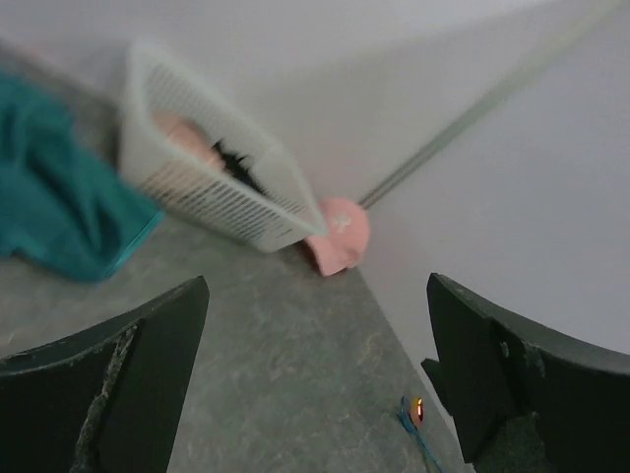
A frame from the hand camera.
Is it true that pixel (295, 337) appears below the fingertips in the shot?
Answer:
yes
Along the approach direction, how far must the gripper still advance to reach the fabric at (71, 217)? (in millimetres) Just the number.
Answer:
157
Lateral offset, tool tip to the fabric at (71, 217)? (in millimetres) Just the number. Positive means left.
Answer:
226
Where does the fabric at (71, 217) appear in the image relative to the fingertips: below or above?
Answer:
above
